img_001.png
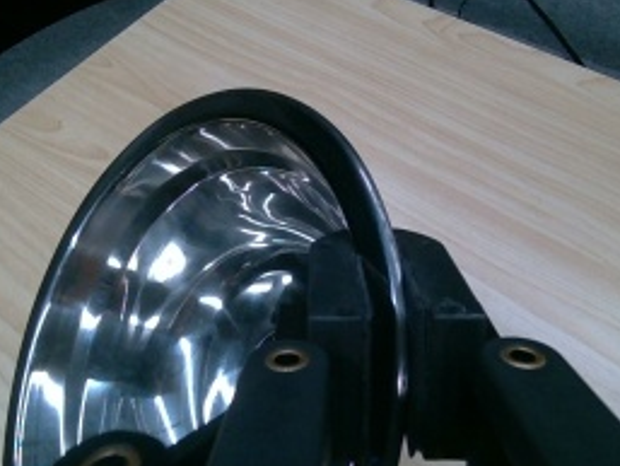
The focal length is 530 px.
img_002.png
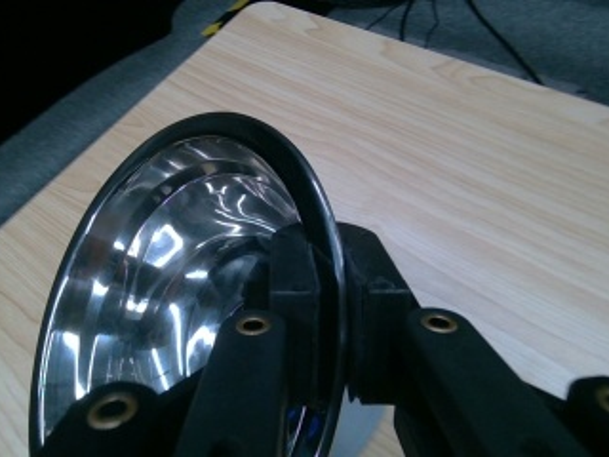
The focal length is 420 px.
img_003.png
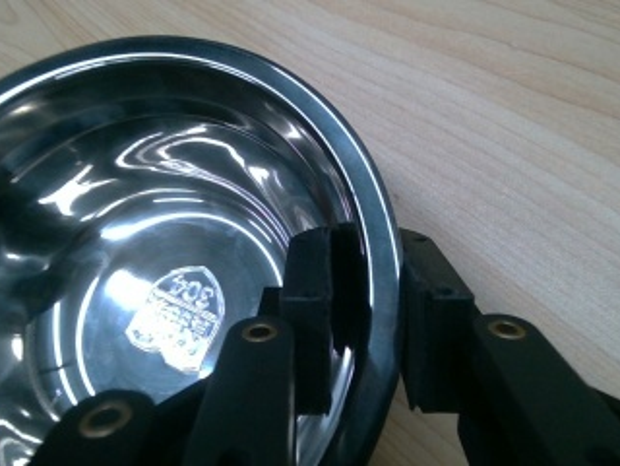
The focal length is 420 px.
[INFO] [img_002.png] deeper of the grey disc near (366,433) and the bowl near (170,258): the grey disc
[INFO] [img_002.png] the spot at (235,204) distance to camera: 15.5cm
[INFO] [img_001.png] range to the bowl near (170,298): 16.9cm
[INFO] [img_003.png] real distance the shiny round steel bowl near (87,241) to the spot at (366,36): 12.4cm
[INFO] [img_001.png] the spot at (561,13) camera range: 134.8cm
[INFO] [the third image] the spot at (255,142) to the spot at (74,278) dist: 6.7cm
